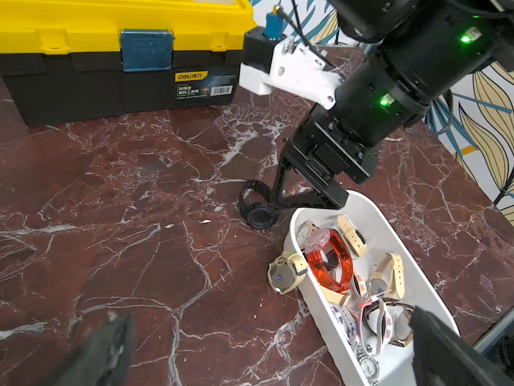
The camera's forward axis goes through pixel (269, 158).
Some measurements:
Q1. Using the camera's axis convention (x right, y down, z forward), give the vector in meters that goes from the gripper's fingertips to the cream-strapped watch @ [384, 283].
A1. [0.165, 0.115, 0.322]

